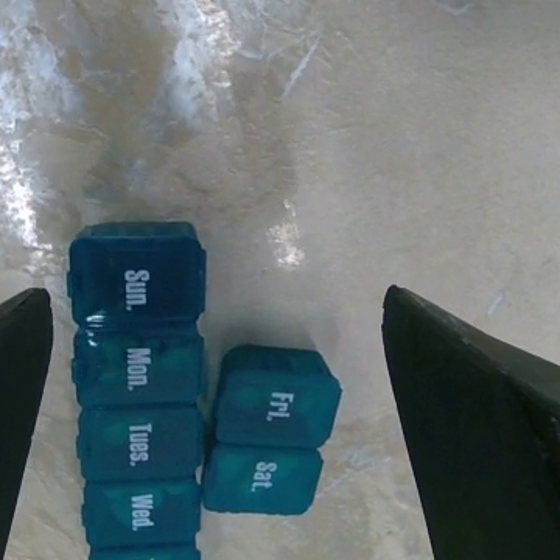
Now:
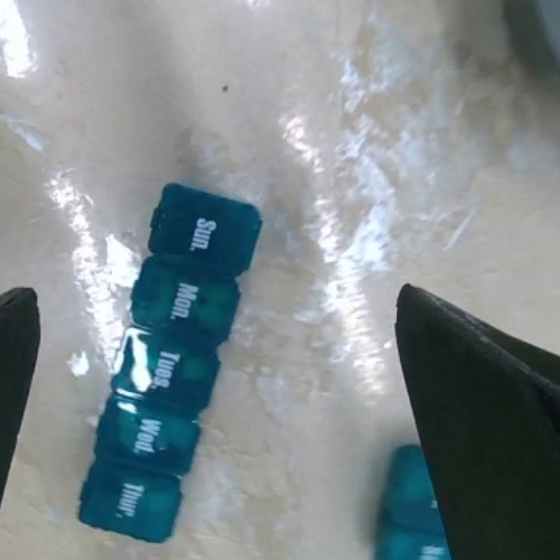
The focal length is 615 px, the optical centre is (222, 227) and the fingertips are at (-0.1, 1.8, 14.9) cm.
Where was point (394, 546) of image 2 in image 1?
[224, 466]
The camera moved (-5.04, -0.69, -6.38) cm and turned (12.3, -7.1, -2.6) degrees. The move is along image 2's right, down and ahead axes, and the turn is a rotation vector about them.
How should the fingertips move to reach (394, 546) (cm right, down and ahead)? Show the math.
Same point in image 1: (224, 466)
Lens distortion: small
With the camera's turn undone = (224, 466) rotated by (-12.3, 7.1, 2.6) degrees = (290, 639)
Shift in x = 290 - 394 = -104 px
Pixels from centre = 290 - 222 = 68 px
Depth = (focal length * move right - pixels from centre * move ahead) / shift = (615 * (-5.04) - 68 * (-6.38)) / (-104) = (-3099.6 - (-433.84)) / (-104) = -2665.76 / (-104) = 25.6 cm
Right of the camera ≈ 7.3 cm
Down from the camera ≈ 13.4 cm
From the fingertips = (right, down, depth) - fingertips = (7.3, 13.4, 25.6) - (-0.1, 1.8, 14.9) = (7.4, 11.6, 10.7) cm
Between the fingers? no
